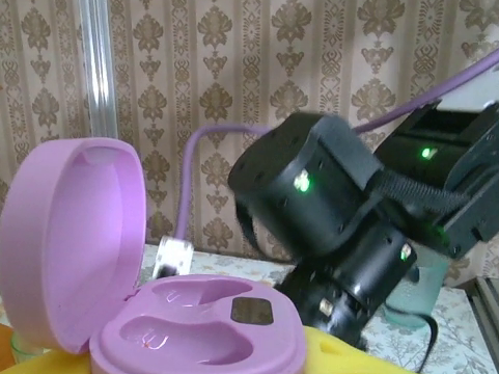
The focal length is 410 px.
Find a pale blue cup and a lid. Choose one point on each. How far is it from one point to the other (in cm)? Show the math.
Pale blue cup: at (413, 297), depth ≈ 52.4 cm
Lid: at (74, 214), depth ≈ 8.4 cm
Offset in the image plane ≈ 33.2 cm
Depth offset = 52.4 - 8.4 = 44.0 cm
Total distance = √(offset in the image plane² + depth offset²) = √(33.2² + 44.0²) = 55.1 cm
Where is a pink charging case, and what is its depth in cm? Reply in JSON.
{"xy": [173, 344], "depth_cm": 7.7}
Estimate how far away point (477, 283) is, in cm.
65.9
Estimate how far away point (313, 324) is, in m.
0.224
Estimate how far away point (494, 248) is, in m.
0.653
